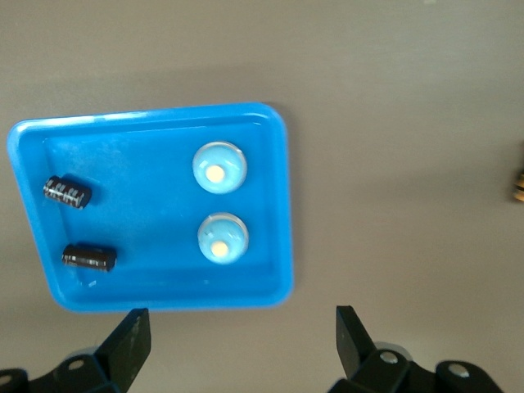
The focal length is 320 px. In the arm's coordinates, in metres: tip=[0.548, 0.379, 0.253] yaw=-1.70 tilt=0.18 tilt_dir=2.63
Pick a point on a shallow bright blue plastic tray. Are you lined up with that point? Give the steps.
Shallow bright blue plastic tray: pixel (283, 205)
Spot straight below the gripper: (266, 189)
Gap right in the image ≈ 0.022 m
Gap up in the image ≈ -0.012 m
Image right, in the arm's axes = (cos(yaw), sin(yaw)) = (cos(-1.70), sin(-1.70)) = (-0.129, -0.992)
Image up, in the arm's axes = (-sin(yaw), cos(yaw)) = (0.992, -0.129)
Move = gap right × image right + gap up × image up = 0.022 × (-0.129, -0.992) + (-0.012) × (0.992, -0.129) = (-0.015, -0.020) m
New position = tip + move = (0.548, 0.379) + (-0.015, -0.020) = (0.533, 0.359) m
Length of the move = √((-0.015)² + (-0.020)²) = 0.025 m
Lined up (within 0.02 m)? 0.025 ≥ 0.02, so no
